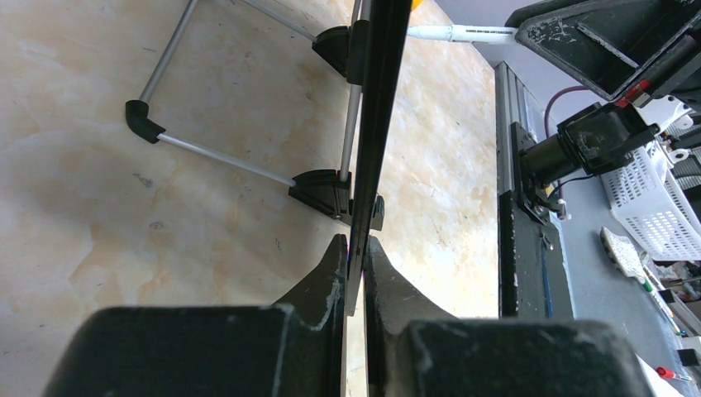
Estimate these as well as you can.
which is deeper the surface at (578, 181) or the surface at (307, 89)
surface at (578, 181)
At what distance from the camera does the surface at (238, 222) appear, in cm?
21
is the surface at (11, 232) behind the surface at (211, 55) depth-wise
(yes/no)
no
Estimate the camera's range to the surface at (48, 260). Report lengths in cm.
15
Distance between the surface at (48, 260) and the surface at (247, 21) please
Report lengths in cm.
22
